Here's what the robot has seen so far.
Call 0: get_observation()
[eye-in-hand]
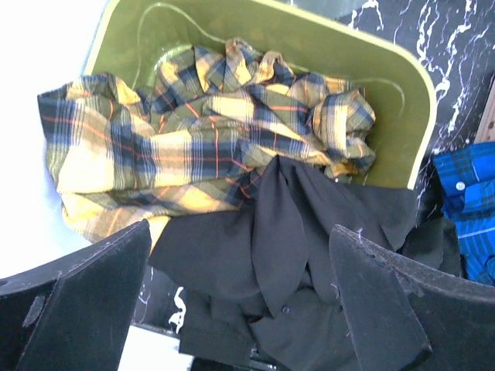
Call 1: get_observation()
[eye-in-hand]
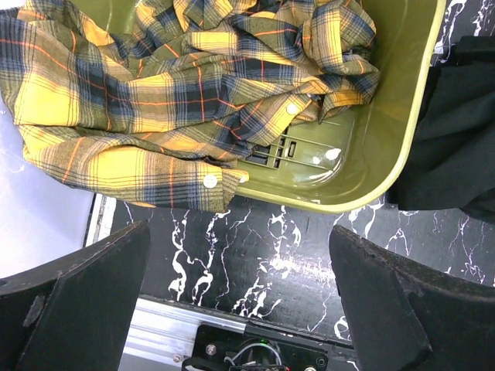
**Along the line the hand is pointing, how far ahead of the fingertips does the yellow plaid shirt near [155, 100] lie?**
0.258 meters

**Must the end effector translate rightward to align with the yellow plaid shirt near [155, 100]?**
no

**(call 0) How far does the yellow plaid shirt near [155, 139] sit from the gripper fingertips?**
0.309 meters

